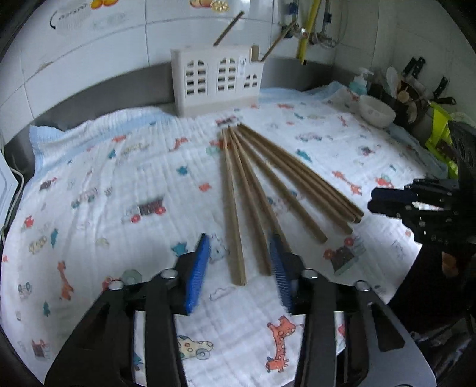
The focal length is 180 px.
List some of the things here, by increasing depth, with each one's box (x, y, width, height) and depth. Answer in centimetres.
wooden chopstick: [222, 129, 24, 157], 16.8 cm
wooden chopstick: [236, 138, 92, 105], 18.0 cm
wooden chopstick: [239, 124, 125, 98], 19.2 cm
wooden chopstick: [236, 139, 55, 113], 19.2 cm
wooden chopstick: [226, 129, 46, 146], 19.5 cm
wooden chopstick: [240, 132, 113, 102], 19.6 cm
white plastic basket: [171, 46, 93, 71], 29.3 cm
white bowl: [359, 95, 37, 34], 35.3 cm
soap pump bottle: [349, 68, 25, 27], 42.5 cm

